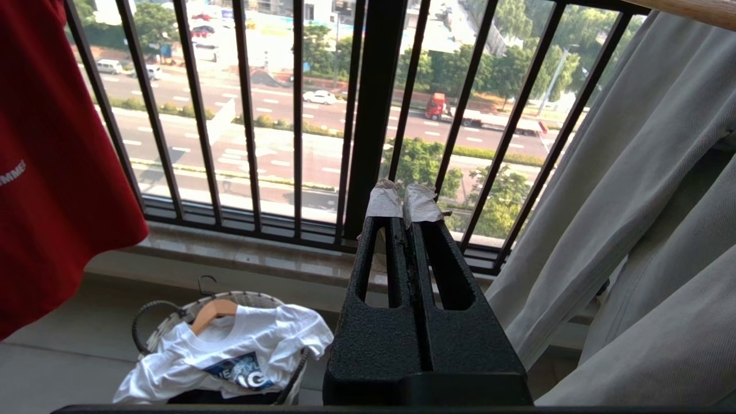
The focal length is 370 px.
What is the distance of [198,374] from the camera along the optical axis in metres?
0.803

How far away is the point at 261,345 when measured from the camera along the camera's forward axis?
85.0 centimetres

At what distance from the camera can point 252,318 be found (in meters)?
0.906

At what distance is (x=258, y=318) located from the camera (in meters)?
0.908

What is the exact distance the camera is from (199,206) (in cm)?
173.1

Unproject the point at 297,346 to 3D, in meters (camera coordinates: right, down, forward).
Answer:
(-0.172, 0.318, 0.853)

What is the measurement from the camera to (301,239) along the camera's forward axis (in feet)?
5.524

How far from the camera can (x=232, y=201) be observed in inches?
67.84

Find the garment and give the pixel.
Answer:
(51, 167)

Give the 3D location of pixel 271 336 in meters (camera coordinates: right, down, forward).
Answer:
(-0.236, 0.300, 0.865)

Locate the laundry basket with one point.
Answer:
[150, 322]

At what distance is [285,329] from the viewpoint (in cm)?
88.0

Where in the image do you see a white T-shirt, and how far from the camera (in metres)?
[230,356], 0.828 metres
